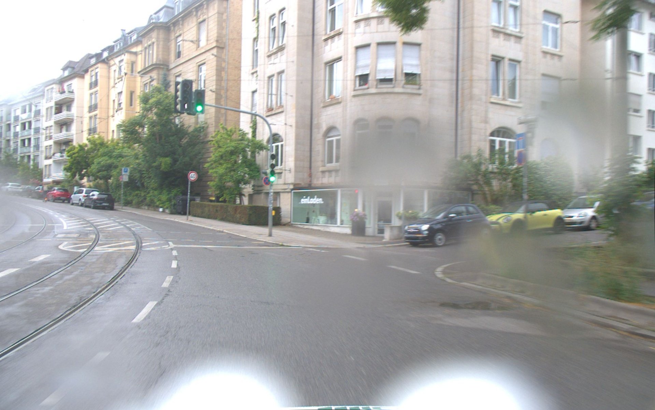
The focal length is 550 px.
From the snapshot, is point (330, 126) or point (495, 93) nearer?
point (330, 126)

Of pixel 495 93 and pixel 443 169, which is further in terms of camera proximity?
pixel 495 93

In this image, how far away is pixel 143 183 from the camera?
4957 cm

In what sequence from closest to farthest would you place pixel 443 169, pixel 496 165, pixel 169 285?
pixel 169 285
pixel 496 165
pixel 443 169

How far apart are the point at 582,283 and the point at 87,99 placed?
78.1 m

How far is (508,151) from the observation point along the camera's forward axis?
1288 inches

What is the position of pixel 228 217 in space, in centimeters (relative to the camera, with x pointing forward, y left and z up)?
(3421, 651, -94)

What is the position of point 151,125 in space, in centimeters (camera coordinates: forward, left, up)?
(4759, 1568, 624)

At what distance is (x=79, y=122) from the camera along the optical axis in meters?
78.4

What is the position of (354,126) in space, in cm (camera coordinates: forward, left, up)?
(2890, -112, 375)

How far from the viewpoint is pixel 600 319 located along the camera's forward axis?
24.3 feet

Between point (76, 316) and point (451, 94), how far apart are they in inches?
989

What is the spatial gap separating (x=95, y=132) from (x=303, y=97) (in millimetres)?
46322

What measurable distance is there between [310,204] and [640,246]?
63.6ft

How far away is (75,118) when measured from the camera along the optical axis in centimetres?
7870

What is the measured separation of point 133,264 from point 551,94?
28226 mm

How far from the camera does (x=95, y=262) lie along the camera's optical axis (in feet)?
47.2

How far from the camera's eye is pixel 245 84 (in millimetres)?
41867

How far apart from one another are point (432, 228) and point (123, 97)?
172ft

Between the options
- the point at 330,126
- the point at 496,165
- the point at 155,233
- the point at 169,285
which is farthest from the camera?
the point at 330,126

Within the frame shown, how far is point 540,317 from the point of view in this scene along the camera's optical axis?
25.5 feet

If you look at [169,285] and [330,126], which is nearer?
[169,285]

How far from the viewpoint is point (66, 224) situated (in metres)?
29.8
